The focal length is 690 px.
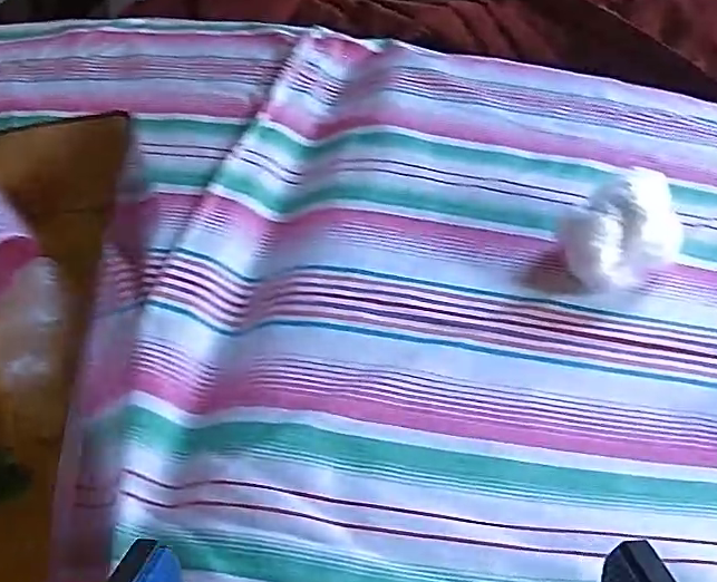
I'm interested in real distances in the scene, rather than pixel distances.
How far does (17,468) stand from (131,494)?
4.5 centimetres

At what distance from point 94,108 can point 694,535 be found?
384mm

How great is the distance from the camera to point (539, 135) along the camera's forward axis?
1.184ft

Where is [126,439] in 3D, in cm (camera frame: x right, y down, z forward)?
(-8.2, 5.1, 22.7)

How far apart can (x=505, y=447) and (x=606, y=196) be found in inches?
4.72

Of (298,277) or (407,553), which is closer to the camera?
(407,553)

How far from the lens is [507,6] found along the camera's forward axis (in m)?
0.49

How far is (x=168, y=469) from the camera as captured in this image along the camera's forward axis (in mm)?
226

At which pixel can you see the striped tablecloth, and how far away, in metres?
(406,419), 0.232 metres

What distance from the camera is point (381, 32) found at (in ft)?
1.62

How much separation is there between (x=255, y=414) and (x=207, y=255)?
86mm

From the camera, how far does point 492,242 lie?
299 millimetres

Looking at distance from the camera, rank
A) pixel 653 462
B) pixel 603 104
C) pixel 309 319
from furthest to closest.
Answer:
pixel 603 104 > pixel 309 319 > pixel 653 462

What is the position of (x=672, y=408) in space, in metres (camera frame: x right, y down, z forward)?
(0.119, 0.043, 0.238)

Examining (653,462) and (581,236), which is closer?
(653,462)

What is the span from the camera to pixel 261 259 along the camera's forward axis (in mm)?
301

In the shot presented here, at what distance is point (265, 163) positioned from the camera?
34.3 centimetres

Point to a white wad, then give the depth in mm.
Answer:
(618, 230), 263 mm

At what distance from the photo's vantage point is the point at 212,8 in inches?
21.03
